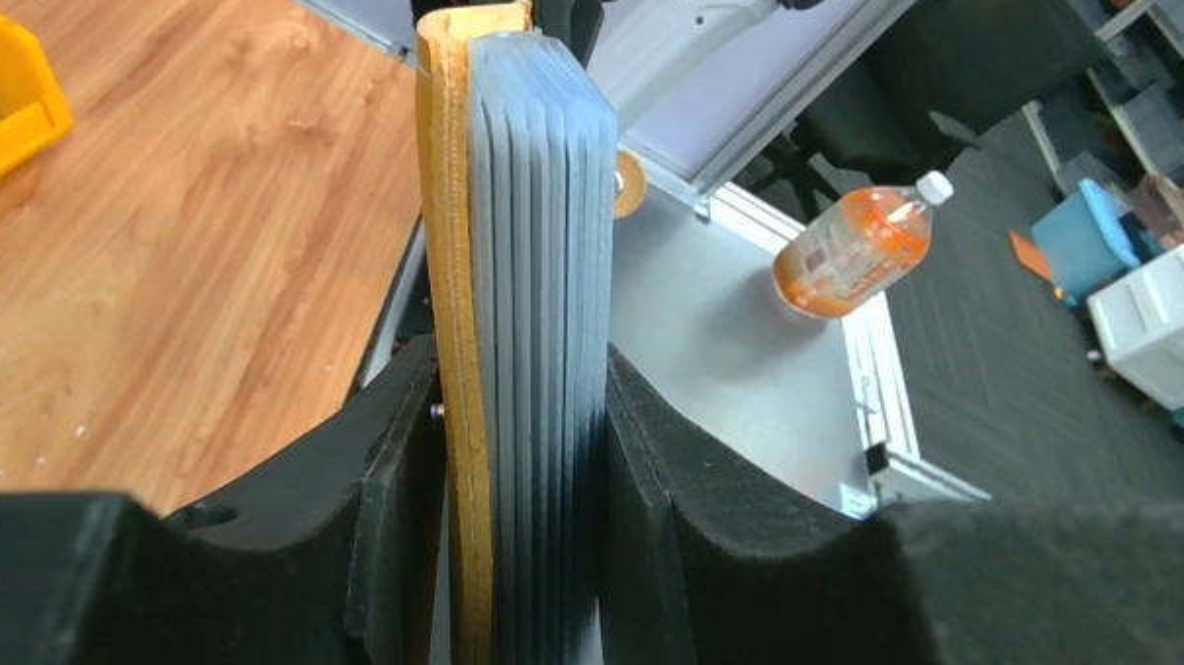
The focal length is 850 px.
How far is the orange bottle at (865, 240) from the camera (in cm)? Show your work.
Physical size ~ 20.7 cm
Edges: (783, 298), (950, 183)
Size in pixels = sqrt((950 - 783)**2 + (298 - 183)**2) = 203 px
Distance = focal length * physical size / size in pixels = 850 * 20.7 / 203 = 86.7 cm
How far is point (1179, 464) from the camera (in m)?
3.257
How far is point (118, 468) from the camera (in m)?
0.485
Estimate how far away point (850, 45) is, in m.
0.838
